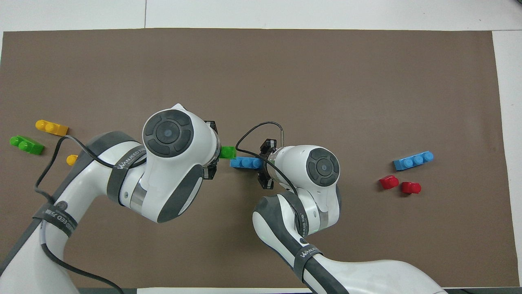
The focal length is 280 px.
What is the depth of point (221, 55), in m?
0.89
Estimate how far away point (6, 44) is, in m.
0.91
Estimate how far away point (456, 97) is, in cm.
87.7
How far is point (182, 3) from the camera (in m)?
0.91
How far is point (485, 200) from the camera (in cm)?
84.3
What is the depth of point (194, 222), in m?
0.83
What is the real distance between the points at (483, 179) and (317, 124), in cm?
52.6
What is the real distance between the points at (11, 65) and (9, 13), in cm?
18.4
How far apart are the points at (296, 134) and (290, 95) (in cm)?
12.5
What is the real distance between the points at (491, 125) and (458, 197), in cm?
24.4
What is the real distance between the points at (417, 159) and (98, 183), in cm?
78.8
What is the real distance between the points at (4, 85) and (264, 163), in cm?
87.7
